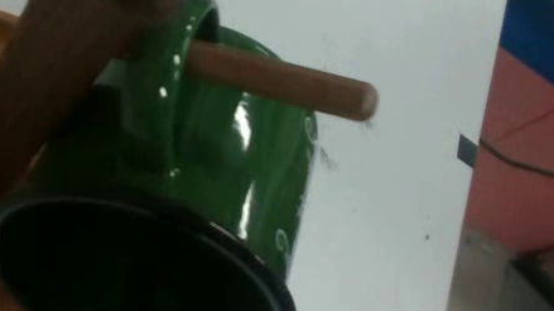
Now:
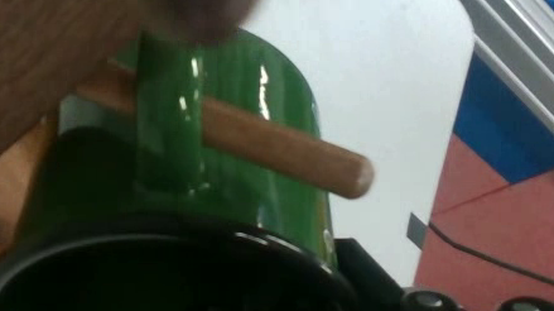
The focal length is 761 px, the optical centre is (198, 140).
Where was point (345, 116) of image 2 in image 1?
[386, 49]
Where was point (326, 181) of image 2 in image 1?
[337, 107]
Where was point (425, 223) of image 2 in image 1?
[476, 143]
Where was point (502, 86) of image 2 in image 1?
out of view
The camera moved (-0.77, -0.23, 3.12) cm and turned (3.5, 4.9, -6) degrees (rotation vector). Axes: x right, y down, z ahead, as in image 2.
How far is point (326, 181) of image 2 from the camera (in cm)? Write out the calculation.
Match in image 1: (337, 107)
Lens distortion: small
Without the rotation = (337, 107) rotated by (-3.5, -4.9, 6) degrees = (271, 165)
Parallax in x = 271 − 326 = -55 px
Pixels from centre = 271 − 198 = 73 px
Depth = (focal length × move right − pixels from centre × move ahead) / parallax = (761 × (-0.77) − 73 × 3.12) / (-55) = (-585.97 − 227.76) / (-55) = -813.73 / (-55) = 14.8 cm
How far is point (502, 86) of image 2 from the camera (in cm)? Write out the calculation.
Match in image 1: out of view, so can't triangulate
Depth by eye ≈ 82.0 cm
